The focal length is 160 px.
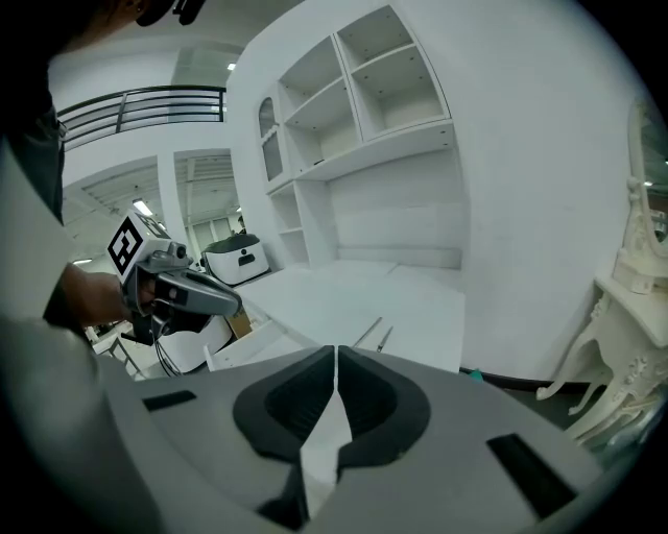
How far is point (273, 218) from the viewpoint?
3.151 ft

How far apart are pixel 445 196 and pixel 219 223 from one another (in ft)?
19.57

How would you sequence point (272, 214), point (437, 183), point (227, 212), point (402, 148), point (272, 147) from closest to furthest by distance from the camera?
point (402, 148) < point (437, 183) < point (272, 147) < point (272, 214) < point (227, 212)

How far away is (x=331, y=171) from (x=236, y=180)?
1.84 metres

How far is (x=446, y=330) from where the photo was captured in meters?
0.31

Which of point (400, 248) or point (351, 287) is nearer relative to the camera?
point (351, 287)

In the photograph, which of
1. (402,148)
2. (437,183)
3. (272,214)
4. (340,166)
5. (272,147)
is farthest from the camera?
(272,214)

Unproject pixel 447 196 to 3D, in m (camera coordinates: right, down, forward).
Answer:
(0.458, -0.295, 0.535)

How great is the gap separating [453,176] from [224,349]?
1.06 metres

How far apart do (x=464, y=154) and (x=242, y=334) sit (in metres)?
1.56

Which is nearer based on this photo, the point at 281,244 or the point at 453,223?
the point at 453,223

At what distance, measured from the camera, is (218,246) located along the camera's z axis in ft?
4.01

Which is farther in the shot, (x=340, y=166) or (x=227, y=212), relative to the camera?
(x=227, y=212)

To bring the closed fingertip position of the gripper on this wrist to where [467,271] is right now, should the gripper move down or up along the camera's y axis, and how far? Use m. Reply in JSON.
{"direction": "up", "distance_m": 0.042}

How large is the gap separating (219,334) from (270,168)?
133.4 cm

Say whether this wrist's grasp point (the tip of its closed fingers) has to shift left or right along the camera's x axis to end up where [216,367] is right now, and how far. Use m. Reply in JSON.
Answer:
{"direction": "left", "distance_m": 0.339}

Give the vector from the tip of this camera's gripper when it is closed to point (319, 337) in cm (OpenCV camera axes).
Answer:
(-3.3, 12.2, 27.0)

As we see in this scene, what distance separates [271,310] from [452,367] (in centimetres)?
55.5

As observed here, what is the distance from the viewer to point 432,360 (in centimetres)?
25.1

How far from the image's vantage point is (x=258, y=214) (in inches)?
62.27

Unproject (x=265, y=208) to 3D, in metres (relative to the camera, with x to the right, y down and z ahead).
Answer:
(-0.702, -0.603, 1.445)

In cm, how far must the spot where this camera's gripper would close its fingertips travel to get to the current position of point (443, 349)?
30.0

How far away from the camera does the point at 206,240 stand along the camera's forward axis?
14.093 ft

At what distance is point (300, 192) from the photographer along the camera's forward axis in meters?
0.76

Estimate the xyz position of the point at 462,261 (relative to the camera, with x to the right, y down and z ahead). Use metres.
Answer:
(0.504, -0.027, 0.525)

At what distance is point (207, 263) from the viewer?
127.2 centimetres

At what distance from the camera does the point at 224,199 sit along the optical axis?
3.94 metres
